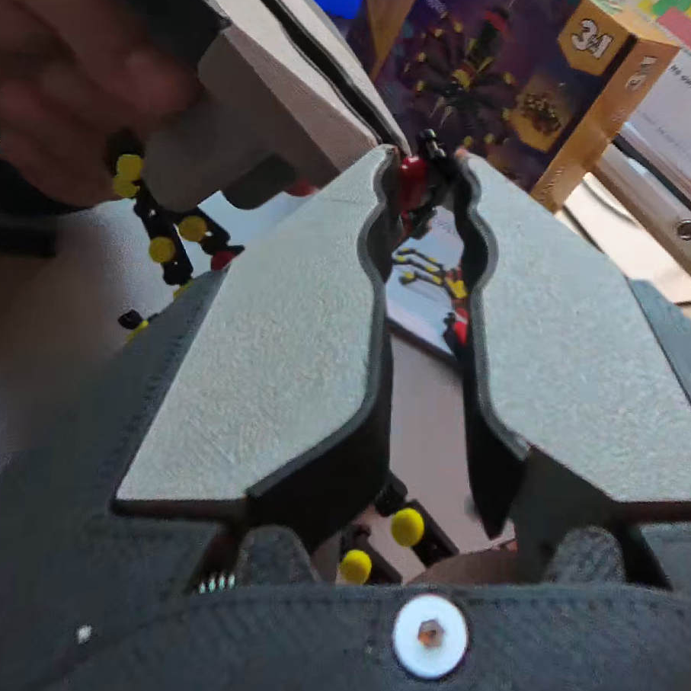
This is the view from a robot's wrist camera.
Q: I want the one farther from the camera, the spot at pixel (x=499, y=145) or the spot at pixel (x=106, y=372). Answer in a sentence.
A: I'd go with the spot at pixel (x=499, y=145).
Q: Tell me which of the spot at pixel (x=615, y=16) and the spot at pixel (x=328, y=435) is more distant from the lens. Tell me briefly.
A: Farther: the spot at pixel (x=615, y=16)
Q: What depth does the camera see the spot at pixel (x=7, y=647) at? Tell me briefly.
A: Looks like 64 mm.
